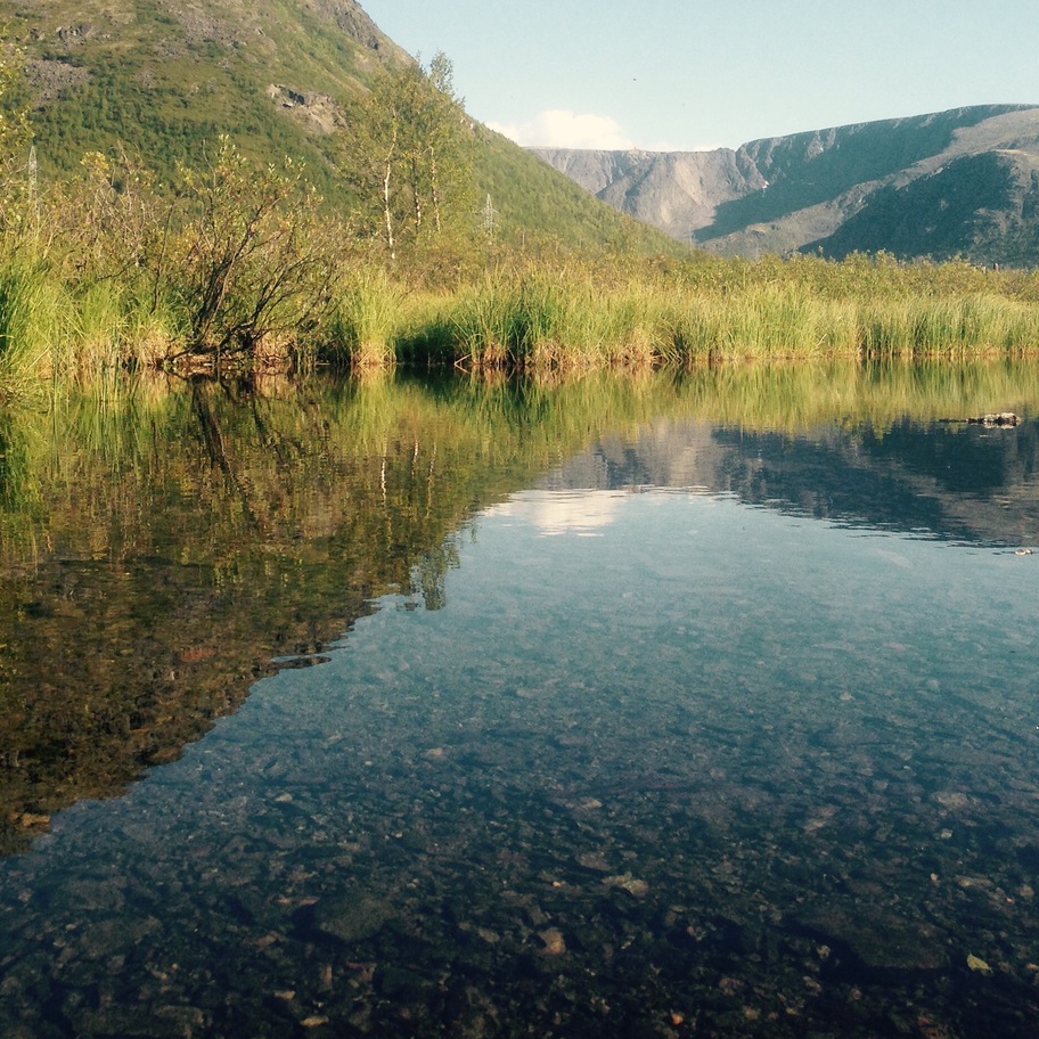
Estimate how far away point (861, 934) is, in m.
2.74
